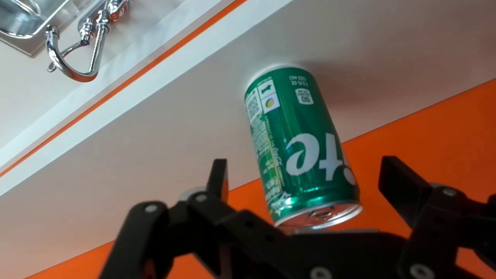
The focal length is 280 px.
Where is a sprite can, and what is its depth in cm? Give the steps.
Position in the image: (300, 128)
Opposite edges: (257, 158), (339, 138)
Size in pixels = √((339 − 257)² + (158 − 138)²) = 84 px
True size ≈ 5.2 cm
Distance = focal length × true size ÷ size in pixels = 280 × 5.2 ÷ 84 = 17.3 cm
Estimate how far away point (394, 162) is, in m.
0.146
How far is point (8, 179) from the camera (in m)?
0.295
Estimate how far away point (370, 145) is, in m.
0.323
